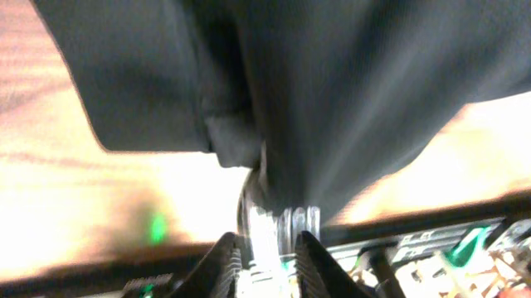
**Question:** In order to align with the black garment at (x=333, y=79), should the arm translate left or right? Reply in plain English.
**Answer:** The black garment at (x=333, y=79) is positioned to the gripper's right.

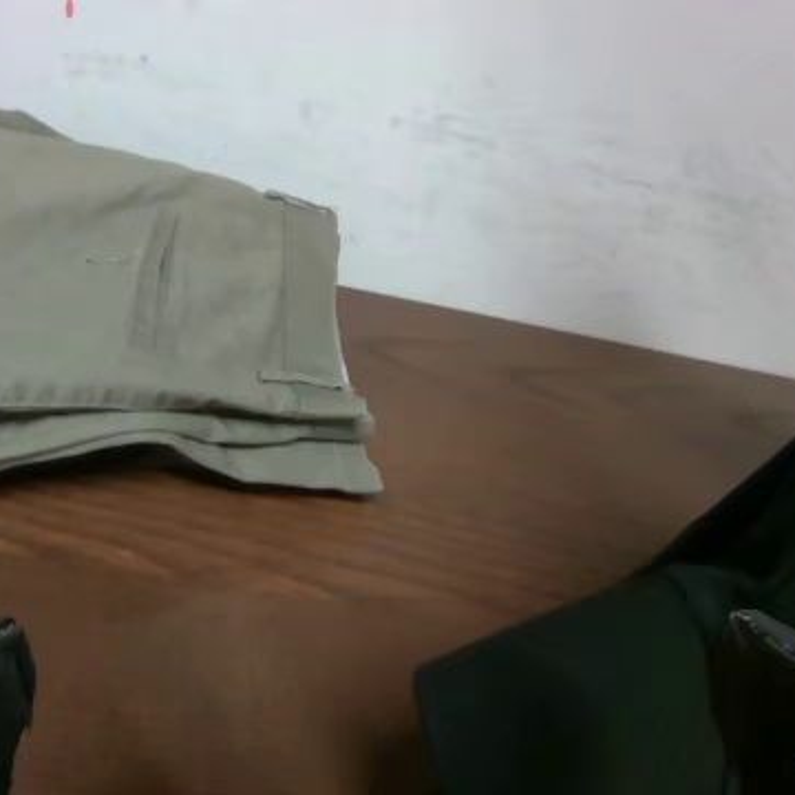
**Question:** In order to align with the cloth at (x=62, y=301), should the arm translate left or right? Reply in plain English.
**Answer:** The cloth at (x=62, y=301) is positioned to the gripper's left.

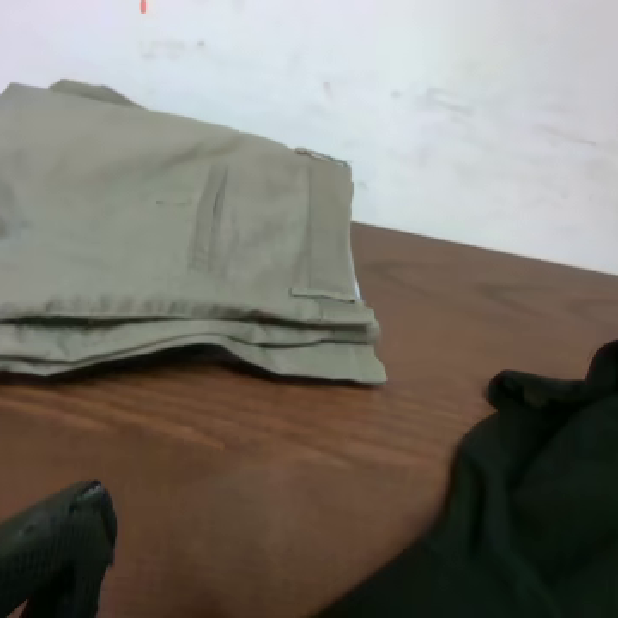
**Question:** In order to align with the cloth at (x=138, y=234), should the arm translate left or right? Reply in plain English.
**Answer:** The cloth at (x=138, y=234) is positioned to the gripper's left.

